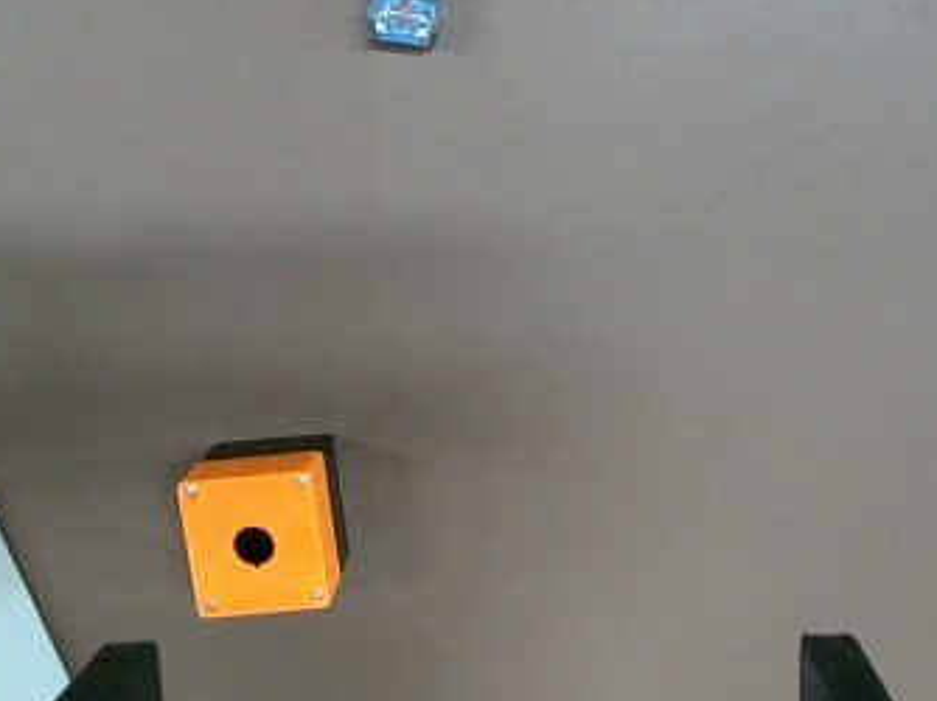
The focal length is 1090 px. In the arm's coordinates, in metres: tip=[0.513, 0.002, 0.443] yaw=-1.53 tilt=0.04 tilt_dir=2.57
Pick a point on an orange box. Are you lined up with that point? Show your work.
Orange box: at (262, 522)
Spot straight below the gripper: (546, 246)
Offset right in the image ~ -0.151 m
Offset up in the image ~ -0.137 m
Image right, in the arm's axes = (cos(yaw), sin(yaw)) = (cos(-1.53), sin(-1.53)) = (0.041, -0.999)
Image up, in the arm's axes = (-sin(yaw), cos(yaw)) = (0.999, 0.041)
Move = offset right * image right + offset up * image up = -0.151 * (0.041, -0.999) + (-0.137) * (0.999, 0.041) = (-0.143, 0.145) m
Target = tip + move = (0.513, 0.002) + (-0.143, 0.145) = (0.370, 0.147) m
Length of the move = sqrt((-0.143)**2 + 0.145**2) = 0.204 m
Lined up (within 0.02 m)? 0.204 >= 0.02, so no
